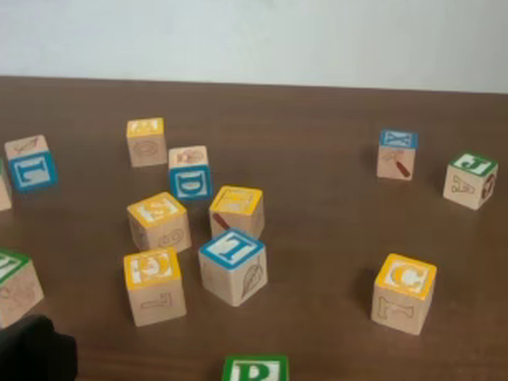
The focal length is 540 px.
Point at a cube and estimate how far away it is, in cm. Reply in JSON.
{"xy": [404, 284], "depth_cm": 30.5}
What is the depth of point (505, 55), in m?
0.600
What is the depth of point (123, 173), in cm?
46.0
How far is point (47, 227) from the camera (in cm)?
39.2
